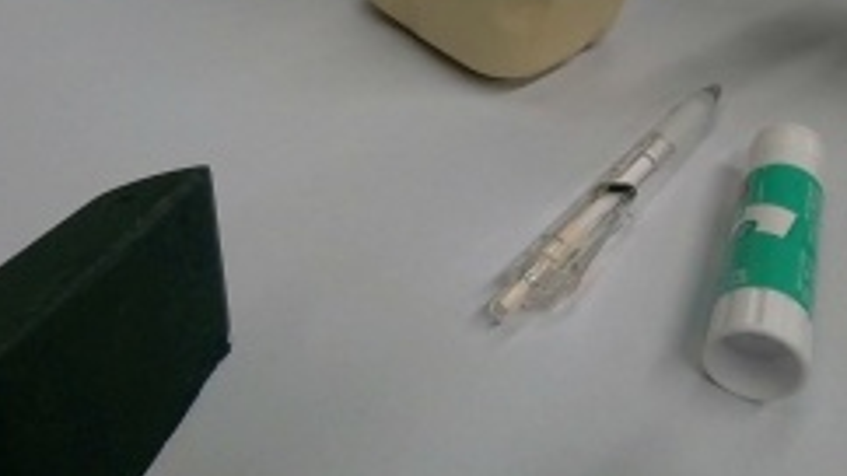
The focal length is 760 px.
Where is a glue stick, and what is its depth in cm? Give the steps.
Position in the image: (757, 341)
Opposite edges: (729, 251), (814, 270)
Size in the image = √((814 − 729)² + (270 − 251)²) = 87 px
Real size ≈ 2.3 cm
Depth = focal length × real size / size in the image = 760 × 2.3 / 87 = 20.1 cm
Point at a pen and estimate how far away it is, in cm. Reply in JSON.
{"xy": [544, 274], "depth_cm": 20.1}
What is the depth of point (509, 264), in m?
0.211
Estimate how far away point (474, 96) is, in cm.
26.6
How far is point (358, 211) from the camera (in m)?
0.212
